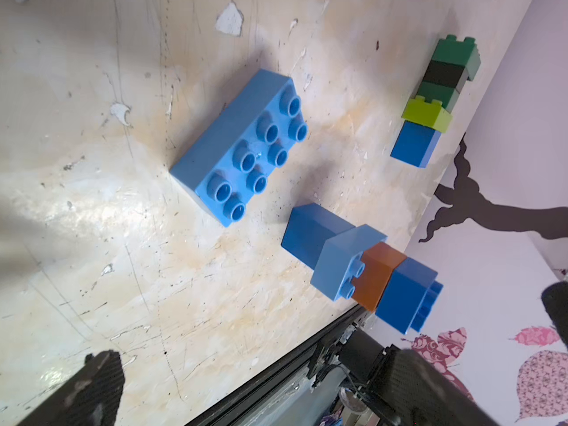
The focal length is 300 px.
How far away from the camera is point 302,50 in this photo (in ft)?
0.506

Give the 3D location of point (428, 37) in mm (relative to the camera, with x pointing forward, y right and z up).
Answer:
(280, 129, 150)

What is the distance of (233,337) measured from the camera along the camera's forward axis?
0.237m

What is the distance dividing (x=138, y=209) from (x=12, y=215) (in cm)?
4.1

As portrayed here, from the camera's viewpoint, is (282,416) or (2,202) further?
(282,416)

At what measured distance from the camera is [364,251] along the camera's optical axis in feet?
0.639

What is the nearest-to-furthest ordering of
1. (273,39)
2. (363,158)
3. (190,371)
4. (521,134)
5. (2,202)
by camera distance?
(2,202)
(273,39)
(190,371)
(363,158)
(521,134)

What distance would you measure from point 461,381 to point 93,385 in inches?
33.82

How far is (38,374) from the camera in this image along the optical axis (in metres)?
0.114

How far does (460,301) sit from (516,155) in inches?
12.54

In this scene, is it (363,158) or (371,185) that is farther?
(371,185)

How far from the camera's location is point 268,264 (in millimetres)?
229

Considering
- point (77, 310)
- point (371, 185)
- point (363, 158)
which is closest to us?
point (77, 310)

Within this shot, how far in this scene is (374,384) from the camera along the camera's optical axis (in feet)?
1.504

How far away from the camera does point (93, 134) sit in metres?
0.092

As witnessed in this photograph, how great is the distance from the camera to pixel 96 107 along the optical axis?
8.9cm

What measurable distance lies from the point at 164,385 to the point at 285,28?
208 millimetres

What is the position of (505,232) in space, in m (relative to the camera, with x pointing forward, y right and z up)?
(0.686, 0.464, -0.036)

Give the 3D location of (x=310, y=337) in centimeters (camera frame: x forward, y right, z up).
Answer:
(41.4, 3.3, -15.7)

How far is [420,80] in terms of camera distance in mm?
312

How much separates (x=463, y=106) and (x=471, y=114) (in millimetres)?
117

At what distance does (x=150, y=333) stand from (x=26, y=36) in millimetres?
137

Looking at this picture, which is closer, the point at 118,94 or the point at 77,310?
the point at 118,94
